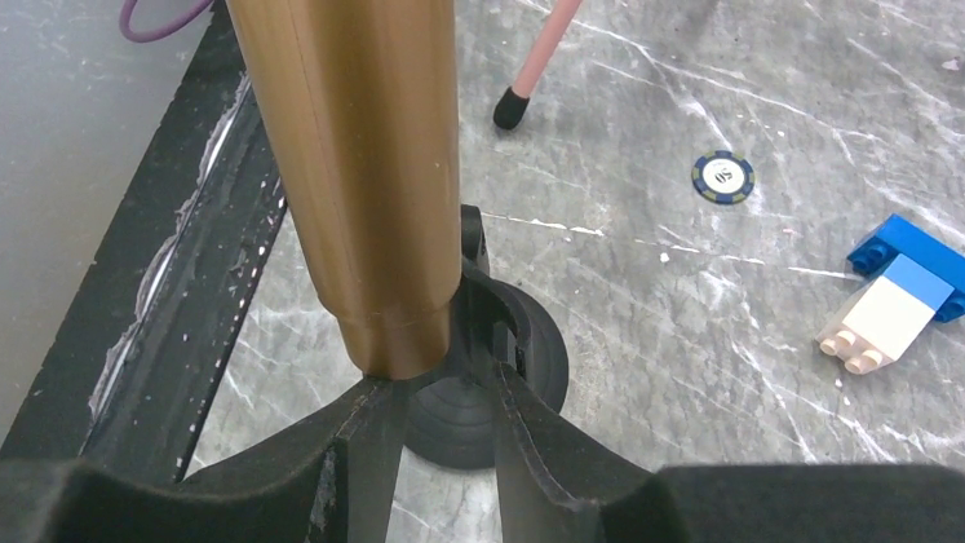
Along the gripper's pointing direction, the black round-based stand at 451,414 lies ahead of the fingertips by 74 mm.
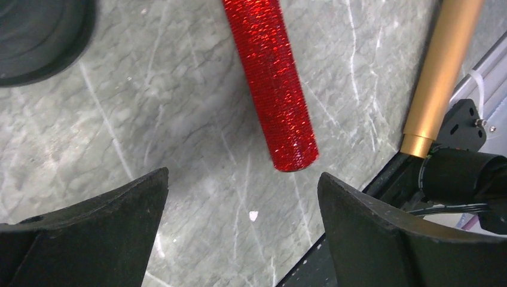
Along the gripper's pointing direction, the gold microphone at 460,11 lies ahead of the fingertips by 185 mm.
